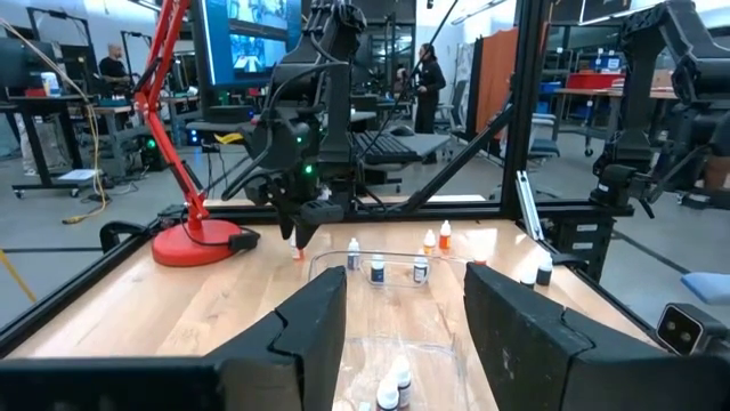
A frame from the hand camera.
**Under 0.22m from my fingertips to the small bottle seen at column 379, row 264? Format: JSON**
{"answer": false}

